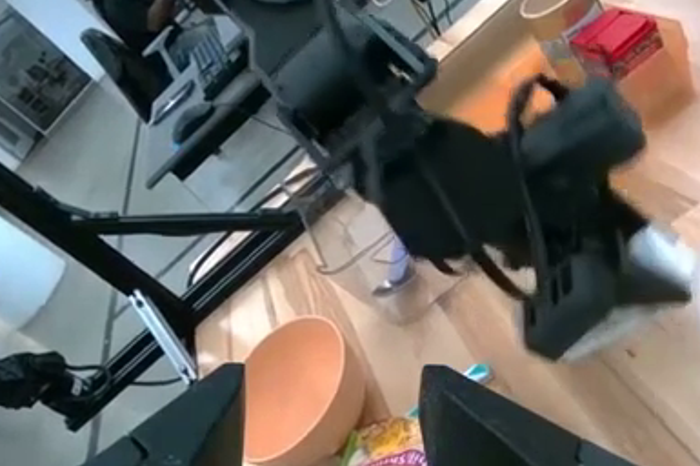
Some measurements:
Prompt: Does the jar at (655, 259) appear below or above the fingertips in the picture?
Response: The jar at (655, 259) appears above the fingertips in the picture.

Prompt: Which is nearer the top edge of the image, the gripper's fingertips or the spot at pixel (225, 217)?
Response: The spot at pixel (225, 217) is nearer the top of the image than the gripper's fingertips.

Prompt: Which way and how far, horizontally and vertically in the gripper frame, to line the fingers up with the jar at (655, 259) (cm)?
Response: Move 21.6 cm to the right and 5.3 cm down.

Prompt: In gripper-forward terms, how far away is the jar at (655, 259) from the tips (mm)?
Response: The jar at (655, 259) is 243 mm ahead.

